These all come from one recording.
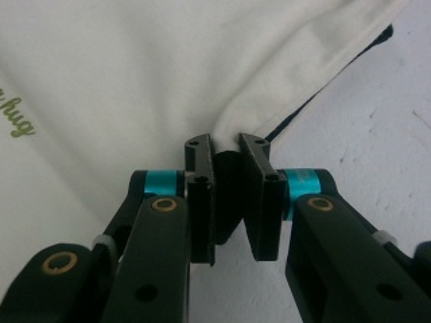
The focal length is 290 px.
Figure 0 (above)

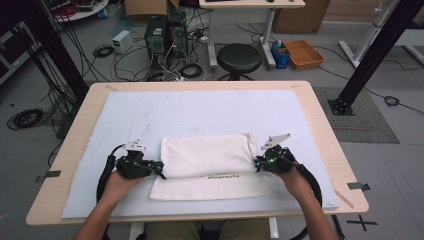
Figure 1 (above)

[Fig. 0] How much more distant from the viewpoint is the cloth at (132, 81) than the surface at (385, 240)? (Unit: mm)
52 mm.

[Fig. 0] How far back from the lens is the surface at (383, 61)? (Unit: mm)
143 mm or so.

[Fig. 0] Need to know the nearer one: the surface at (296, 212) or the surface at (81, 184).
The surface at (296, 212) is closest.

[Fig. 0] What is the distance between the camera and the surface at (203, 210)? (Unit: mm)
Roughly 76 mm from the viewpoint.

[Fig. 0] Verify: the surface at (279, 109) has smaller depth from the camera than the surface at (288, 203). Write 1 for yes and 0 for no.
0

